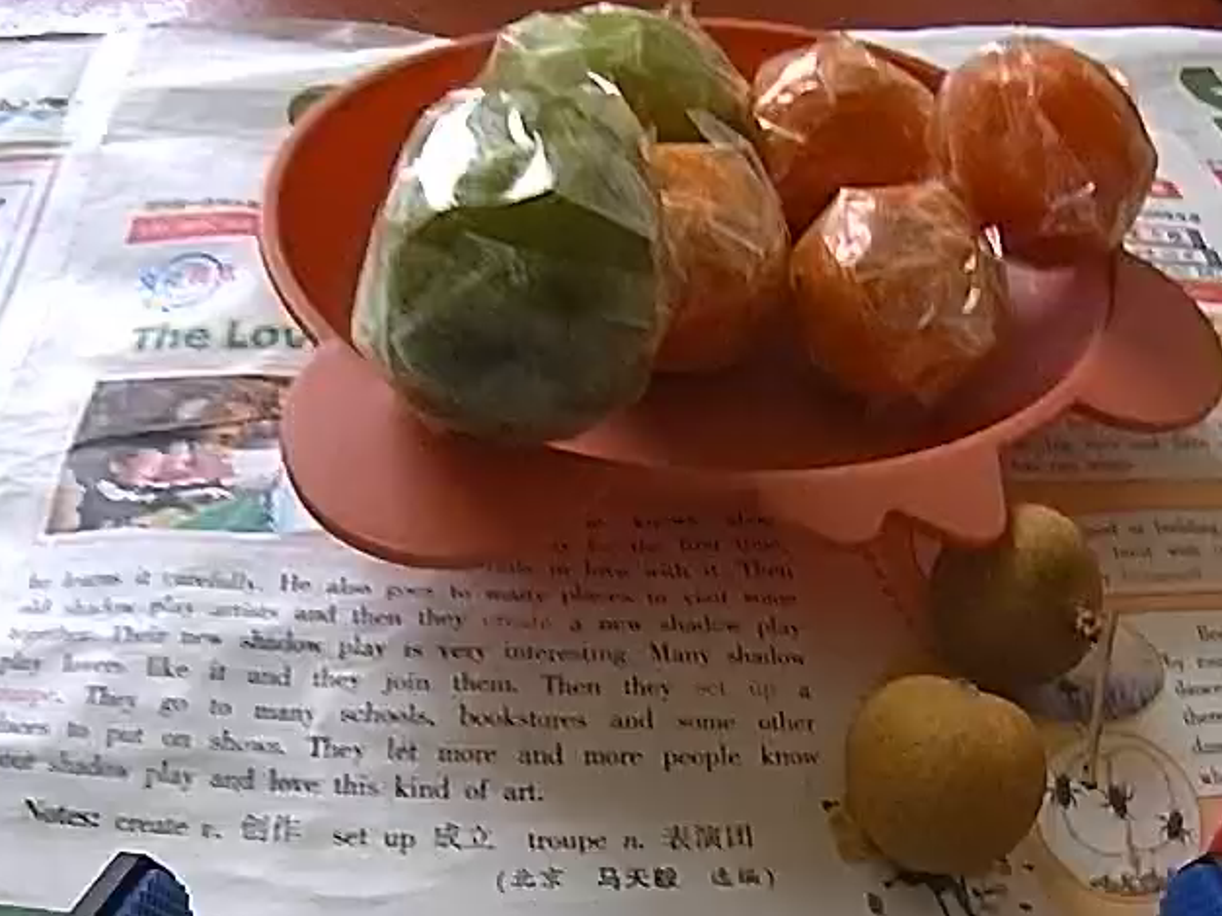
> Can you measure the small yellow-brown round fruit at pixel 944,774 to the orange plate at pixel 1117,342? [mm] Format: JSON
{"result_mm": 91}
> 10 mm of clearance, enough for the small yellow-brown round fruit at pixel 944,774? Format: JSON
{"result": false}
> What's the distance from my viewpoint to the small yellow-brown round fruit at pixel 944,774? [mm] Format: JSON
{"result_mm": 146}
> What is the distance between the camera and the orange plate? [mm] Format: JSON
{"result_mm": 195}
